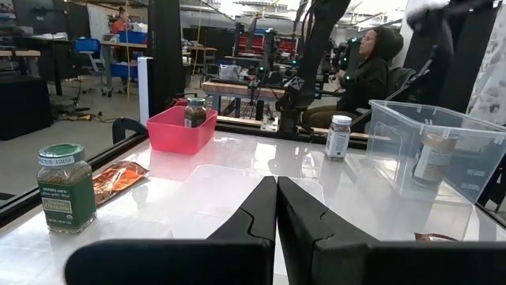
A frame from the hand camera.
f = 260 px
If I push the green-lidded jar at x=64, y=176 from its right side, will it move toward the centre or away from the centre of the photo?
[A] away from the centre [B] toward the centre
[A] away from the centre
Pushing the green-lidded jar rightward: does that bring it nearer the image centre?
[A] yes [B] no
[A] yes
